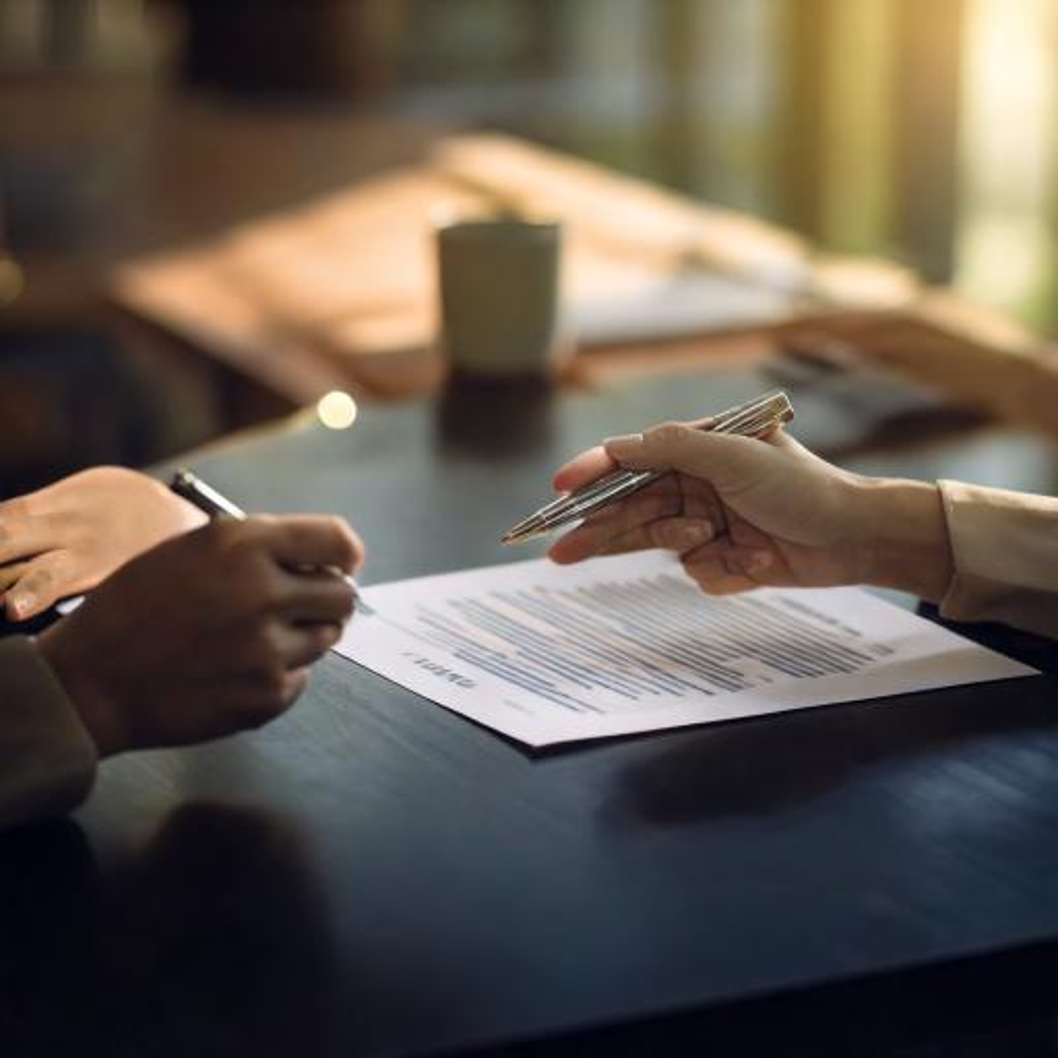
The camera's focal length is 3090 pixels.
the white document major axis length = 0.3 m
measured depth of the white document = 1.4 m
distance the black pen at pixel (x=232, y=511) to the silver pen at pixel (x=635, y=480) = 0.2 m
